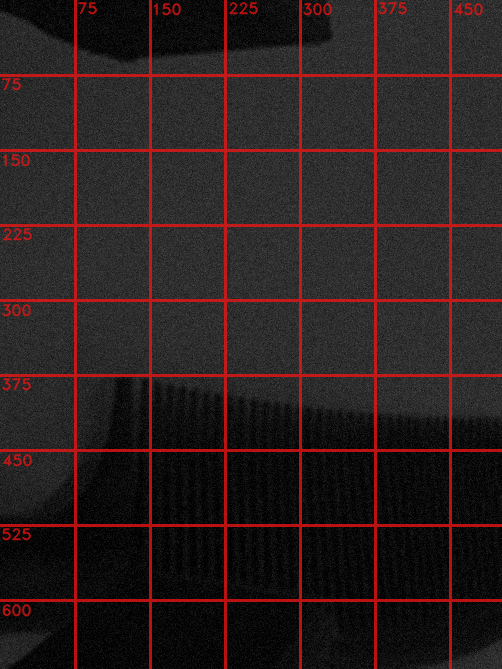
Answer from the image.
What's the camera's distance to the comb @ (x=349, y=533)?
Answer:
It's 188 mm away.
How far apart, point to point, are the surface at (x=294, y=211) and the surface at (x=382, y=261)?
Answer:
About 25 mm apart.
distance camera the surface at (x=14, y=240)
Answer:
Approximately 174 mm.
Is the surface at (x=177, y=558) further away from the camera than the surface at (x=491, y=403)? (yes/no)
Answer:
no
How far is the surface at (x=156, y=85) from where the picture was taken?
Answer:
It's roughly 196 mm from the lens.
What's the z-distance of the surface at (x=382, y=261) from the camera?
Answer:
It's about 213 mm away.
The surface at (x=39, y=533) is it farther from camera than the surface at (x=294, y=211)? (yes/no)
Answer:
no
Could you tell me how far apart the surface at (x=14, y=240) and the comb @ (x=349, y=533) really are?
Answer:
They're about 89 mm apart.
